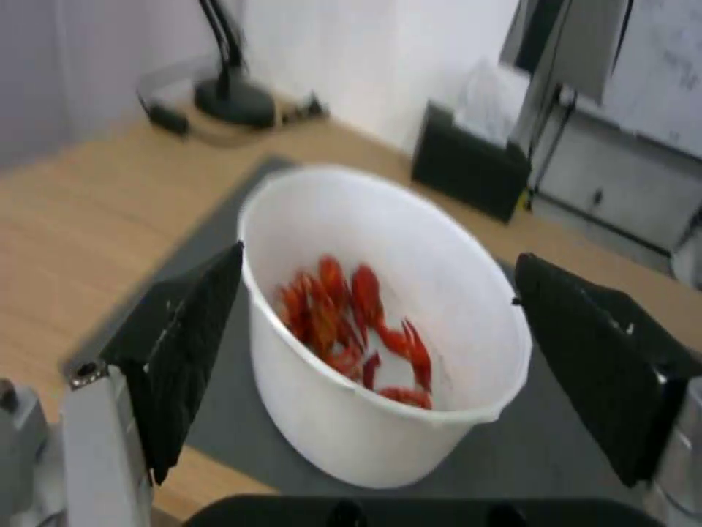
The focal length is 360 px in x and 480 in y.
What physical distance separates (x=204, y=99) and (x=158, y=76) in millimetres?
316

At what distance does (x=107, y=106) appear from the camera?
0.84 m

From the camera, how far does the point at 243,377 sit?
28.7 cm

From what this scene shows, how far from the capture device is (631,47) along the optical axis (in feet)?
7.45

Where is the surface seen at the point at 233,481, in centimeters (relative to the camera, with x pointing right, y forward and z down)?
(-7.8, 23.6, 10.8)

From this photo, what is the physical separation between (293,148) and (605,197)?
297.6cm

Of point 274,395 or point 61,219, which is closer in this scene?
point 274,395

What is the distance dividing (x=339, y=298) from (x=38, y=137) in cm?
86.2

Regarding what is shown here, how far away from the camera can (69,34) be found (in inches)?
31.32

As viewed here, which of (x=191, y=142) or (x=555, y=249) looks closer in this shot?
(x=191, y=142)

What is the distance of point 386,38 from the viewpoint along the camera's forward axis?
70.7 centimetres

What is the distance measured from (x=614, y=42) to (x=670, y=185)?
1797mm

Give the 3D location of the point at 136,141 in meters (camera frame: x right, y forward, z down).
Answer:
(-0.279, 0.461, -0.122)

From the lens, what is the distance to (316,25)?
0.73 m

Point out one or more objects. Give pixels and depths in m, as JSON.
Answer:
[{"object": "bowl", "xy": [344, 417], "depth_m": 0.211}]

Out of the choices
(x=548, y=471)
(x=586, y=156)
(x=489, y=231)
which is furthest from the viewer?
(x=586, y=156)

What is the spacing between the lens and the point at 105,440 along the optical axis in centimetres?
6.6

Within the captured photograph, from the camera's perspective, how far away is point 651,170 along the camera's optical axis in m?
2.58
